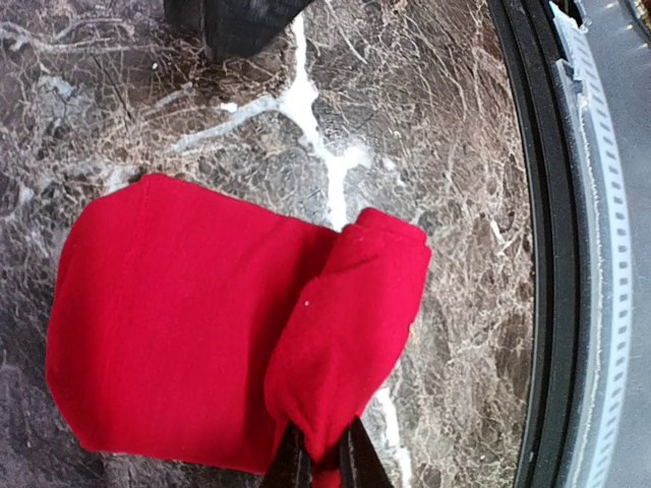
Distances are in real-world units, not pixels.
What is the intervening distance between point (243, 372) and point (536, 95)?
0.651 ft

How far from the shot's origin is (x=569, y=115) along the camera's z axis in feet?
0.55

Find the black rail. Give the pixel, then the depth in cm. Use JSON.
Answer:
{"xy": [554, 255], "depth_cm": 14.8}

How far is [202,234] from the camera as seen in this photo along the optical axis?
0.302 feet

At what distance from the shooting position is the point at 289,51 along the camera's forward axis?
11.2cm

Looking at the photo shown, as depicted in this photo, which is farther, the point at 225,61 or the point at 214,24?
the point at 225,61

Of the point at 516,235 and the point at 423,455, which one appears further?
the point at 516,235

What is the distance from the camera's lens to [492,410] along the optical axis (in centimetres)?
12.7

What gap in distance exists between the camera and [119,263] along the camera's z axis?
8.2 cm

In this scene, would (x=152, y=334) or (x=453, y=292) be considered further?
(x=453, y=292)

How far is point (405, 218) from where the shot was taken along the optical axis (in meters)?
0.12

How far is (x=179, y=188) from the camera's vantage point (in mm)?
91

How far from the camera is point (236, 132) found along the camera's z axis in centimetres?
10.3

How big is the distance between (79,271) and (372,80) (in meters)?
0.12

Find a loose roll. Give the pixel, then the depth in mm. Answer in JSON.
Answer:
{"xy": [351, 315], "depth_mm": 81}

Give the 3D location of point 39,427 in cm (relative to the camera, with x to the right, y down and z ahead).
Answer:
(-8.6, 5.6, 7.4)

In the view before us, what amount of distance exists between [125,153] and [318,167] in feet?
0.20

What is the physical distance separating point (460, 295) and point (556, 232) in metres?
0.08

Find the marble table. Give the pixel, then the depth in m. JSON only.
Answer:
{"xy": [427, 122], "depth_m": 0.128}

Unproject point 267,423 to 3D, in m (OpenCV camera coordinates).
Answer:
(-0.014, 0.051, 0.090)
